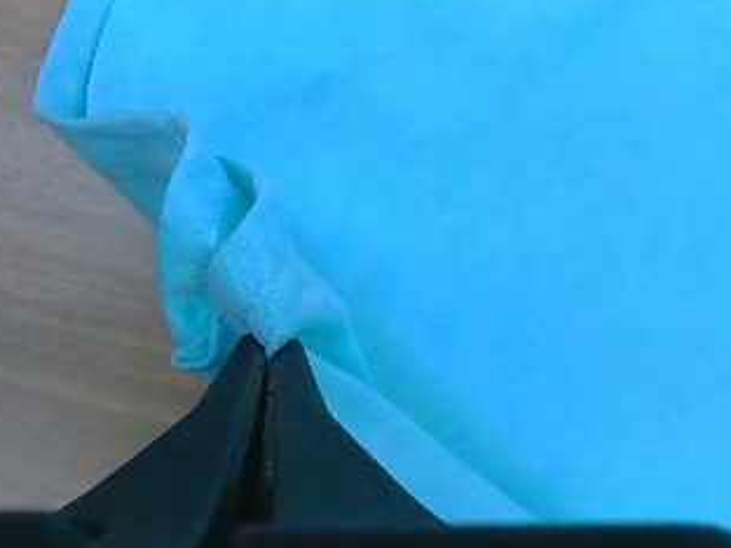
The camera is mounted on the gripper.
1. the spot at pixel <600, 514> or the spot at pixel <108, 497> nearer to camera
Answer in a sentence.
The spot at pixel <108, 497> is closer.
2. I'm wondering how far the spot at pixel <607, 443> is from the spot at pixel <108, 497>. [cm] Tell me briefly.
Close to 18.8 centimetres.
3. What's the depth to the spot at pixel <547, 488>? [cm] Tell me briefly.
Close to 24.5 centimetres.
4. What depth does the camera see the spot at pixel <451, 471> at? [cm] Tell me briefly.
23.5 centimetres or so.
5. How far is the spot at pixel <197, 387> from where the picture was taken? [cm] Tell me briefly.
About 23.3 centimetres from the camera.
